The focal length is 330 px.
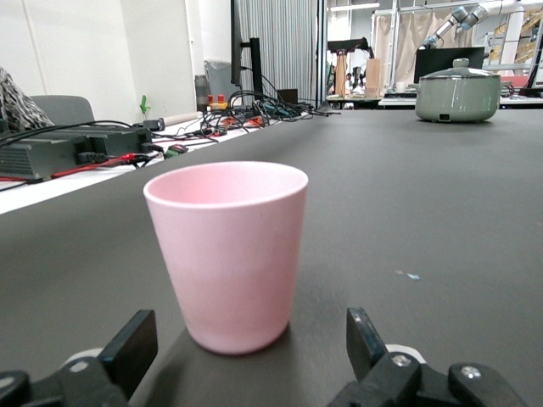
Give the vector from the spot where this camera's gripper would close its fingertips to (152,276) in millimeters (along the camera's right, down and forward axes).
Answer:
(-76, -13, 69)

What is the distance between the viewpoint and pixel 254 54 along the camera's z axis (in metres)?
1.380

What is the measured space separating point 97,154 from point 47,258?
14.32 inches

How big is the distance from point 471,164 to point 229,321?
0.514m

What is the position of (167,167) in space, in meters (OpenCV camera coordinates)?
(-0.183, -0.068, 0.564)

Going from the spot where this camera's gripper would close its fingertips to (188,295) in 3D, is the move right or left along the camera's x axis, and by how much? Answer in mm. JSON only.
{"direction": "left", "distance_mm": 29}

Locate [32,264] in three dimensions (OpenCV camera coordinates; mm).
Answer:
(-190, 45, 256)

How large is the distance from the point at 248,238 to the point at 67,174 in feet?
1.812

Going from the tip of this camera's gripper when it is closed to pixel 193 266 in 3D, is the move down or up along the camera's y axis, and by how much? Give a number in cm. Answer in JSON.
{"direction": "up", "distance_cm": 3.7}

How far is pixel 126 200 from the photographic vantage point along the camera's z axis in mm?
400

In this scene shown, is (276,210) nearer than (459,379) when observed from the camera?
No

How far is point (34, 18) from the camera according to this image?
2.017 m

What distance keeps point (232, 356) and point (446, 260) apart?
0.172m

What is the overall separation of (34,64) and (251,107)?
5.316ft

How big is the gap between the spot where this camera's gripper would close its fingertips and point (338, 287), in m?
0.072

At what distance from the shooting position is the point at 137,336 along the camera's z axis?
0.425ft

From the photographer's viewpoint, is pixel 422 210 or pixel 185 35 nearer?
pixel 422 210

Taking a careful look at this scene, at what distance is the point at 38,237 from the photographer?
0.997 feet

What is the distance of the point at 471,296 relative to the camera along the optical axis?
0.656ft

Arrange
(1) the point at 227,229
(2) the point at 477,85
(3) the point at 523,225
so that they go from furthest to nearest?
(2) the point at 477,85 → (3) the point at 523,225 → (1) the point at 227,229

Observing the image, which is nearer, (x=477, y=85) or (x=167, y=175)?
(x=167, y=175)

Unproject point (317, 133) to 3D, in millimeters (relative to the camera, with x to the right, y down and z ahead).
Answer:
(118, -201, 897)

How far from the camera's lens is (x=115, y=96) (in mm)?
2598

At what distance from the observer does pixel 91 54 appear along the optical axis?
2.377 m

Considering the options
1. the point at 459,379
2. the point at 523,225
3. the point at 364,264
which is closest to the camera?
the point at 459,379

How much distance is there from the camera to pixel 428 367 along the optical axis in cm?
10.7

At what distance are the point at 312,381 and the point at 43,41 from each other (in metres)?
2.681
